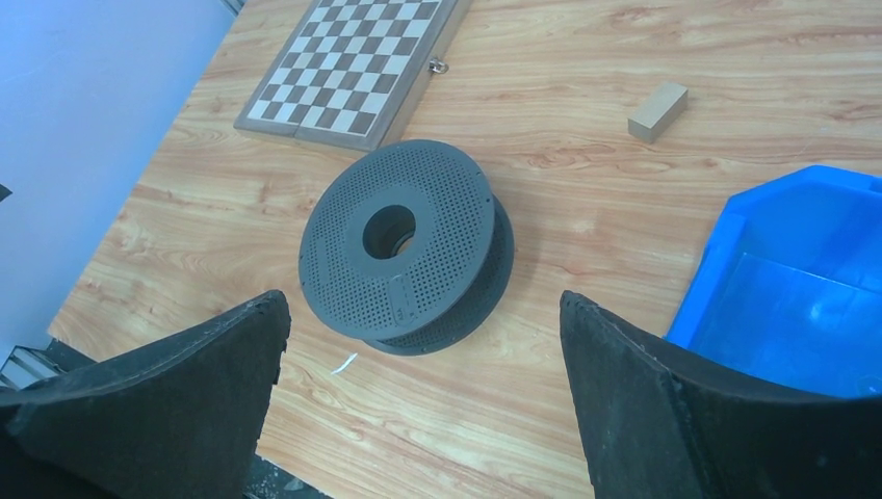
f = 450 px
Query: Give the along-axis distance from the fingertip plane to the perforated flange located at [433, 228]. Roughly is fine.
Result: 18 cm
